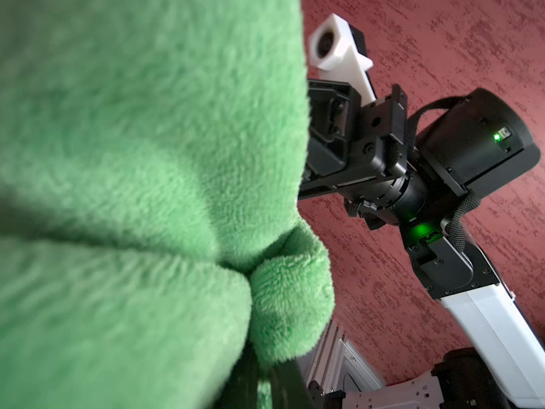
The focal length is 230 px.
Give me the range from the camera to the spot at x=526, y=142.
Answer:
17.7 centimetres
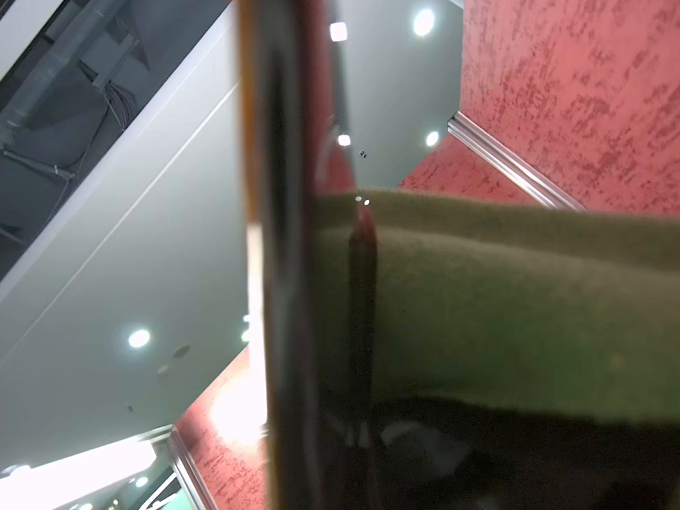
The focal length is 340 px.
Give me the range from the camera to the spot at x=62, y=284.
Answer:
169.7 centimetres
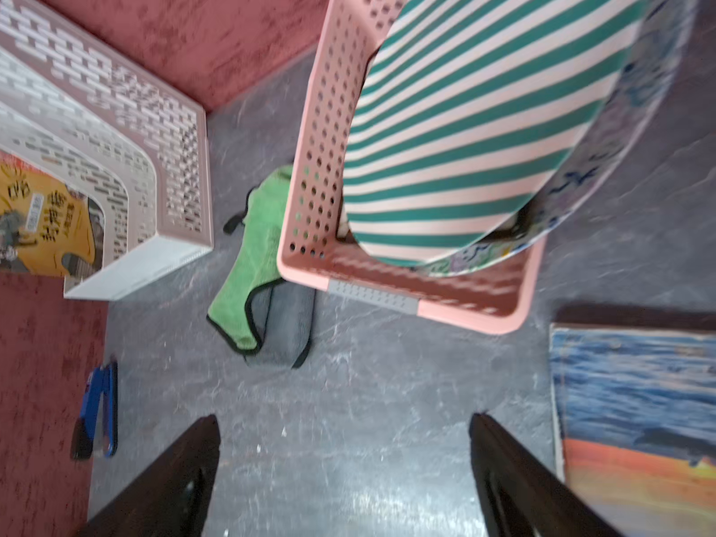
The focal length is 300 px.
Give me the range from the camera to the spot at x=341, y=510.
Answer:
31.4 centimetres
